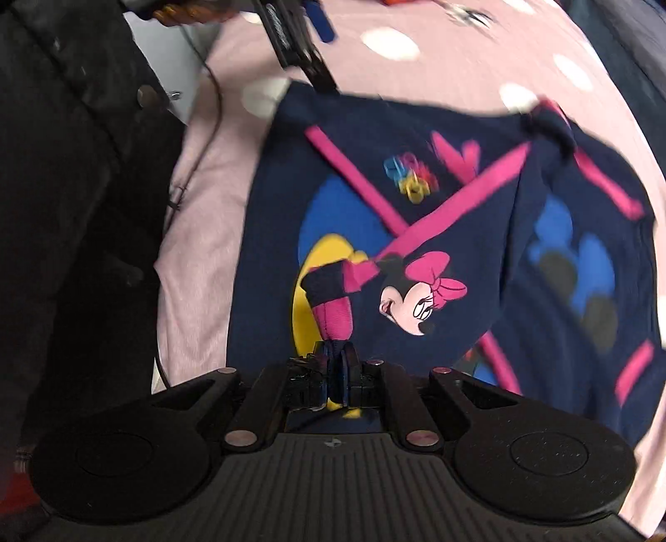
Okay, the spot at (524,43) versus the spot at (569,437): which one's closer to the camera?
Answer: The nearer one is the spot at (569,437).
Distance of the spot at (415,83) from the lens, in inches?
Answer: Approximately 12.7 inches.
Is the distance from the camera to the spot at (229,475) smaller than the distance from the camera to the spot at (392,43)?
Answer: yes
Compare the depth of the spot at (259,423) and the spot at (199,171). Which is farther?
Answer: Farther: the spot at (199,171)
